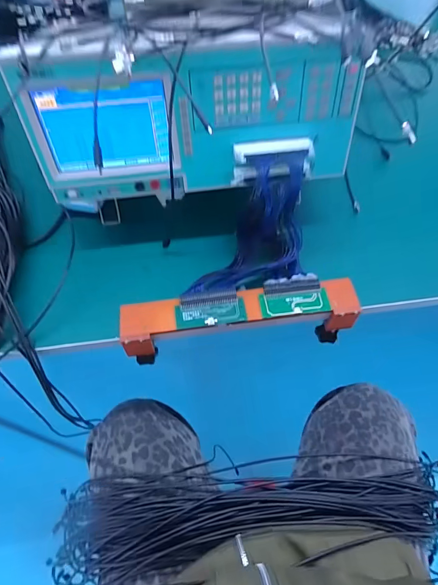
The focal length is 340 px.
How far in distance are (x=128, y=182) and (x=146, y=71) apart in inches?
5.37

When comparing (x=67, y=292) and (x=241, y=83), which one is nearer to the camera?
(x=241, y=83)

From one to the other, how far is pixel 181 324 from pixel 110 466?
259 millimetres

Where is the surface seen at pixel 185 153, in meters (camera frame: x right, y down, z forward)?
(-0.045, -0.184, 0.476)

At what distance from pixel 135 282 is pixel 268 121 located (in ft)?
0.991

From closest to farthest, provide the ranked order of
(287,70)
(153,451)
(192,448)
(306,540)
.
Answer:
(306,540), (287,70), (153,451), (192,448)

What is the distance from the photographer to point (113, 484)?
495mm

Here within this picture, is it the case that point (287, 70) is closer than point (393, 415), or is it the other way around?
point (287, 70)

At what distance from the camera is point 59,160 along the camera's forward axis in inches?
18.23

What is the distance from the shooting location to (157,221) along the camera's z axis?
0.638 m

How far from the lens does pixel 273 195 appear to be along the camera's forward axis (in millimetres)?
469

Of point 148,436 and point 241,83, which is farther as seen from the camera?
point 148,436

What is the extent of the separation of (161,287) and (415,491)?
1.586 feet

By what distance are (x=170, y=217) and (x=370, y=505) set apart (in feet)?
1.792

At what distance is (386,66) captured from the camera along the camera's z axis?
2.669 feet

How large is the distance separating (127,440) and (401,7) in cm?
162.9

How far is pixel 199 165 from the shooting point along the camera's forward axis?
19.24 inches

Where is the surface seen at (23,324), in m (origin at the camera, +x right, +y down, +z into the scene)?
(-0.266, 0.045, 0.469)

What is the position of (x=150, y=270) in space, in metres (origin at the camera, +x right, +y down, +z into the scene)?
(-0.113, -0.034, 0.570)

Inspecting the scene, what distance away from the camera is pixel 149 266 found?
56.9 centimetres

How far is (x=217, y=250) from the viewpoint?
1.950 feet

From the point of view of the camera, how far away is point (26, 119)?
0.426 m

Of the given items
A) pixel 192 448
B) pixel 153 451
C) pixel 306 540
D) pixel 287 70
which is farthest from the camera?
pixel 192 448
